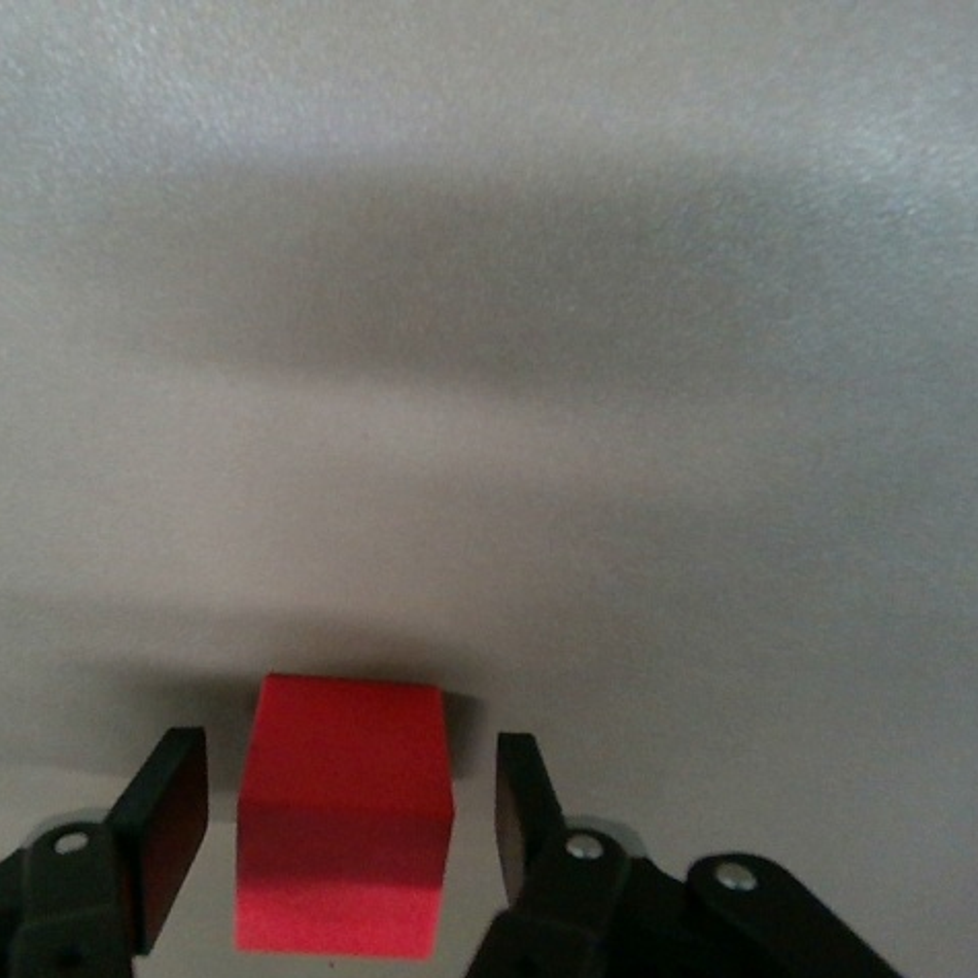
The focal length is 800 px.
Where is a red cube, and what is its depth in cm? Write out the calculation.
Position in the image: (344, 801)
Edge pixels: (240, 810), (450, 826)
Apparent size = √((450 − 240)² + (826 − 810)²) = 211 px
Real size ≈ 3.4 cm
Distance = focal length × real size ÷ apparent size = 800 × 3.4 ÷ 211 = 12.9 cm
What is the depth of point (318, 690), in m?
0.152
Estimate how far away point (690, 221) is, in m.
0.122
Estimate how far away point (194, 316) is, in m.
0.127
